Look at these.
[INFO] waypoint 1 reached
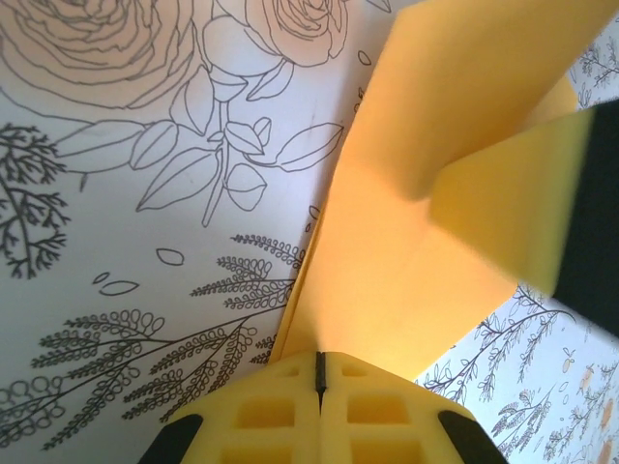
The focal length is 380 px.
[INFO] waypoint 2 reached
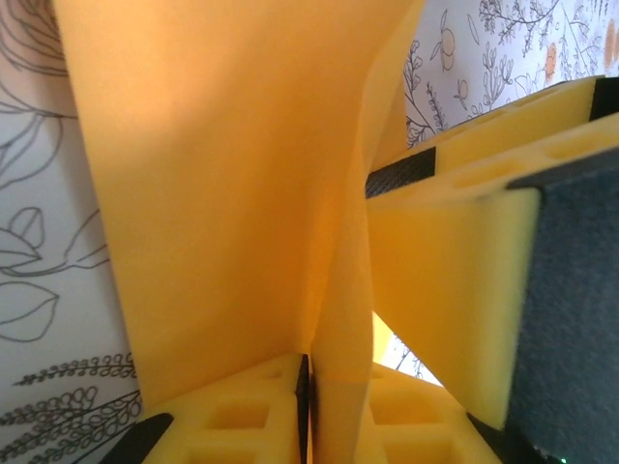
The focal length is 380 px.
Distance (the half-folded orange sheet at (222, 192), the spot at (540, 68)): 211 mm
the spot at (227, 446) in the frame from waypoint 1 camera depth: 57 mm
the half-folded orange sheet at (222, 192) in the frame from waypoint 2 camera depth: 74 mm
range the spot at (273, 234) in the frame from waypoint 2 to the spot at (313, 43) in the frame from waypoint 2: 44 mm
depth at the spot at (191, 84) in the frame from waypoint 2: 66 mm
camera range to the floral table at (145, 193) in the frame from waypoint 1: 68 mm
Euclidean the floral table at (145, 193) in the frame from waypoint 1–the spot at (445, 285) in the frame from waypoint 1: 95 mm
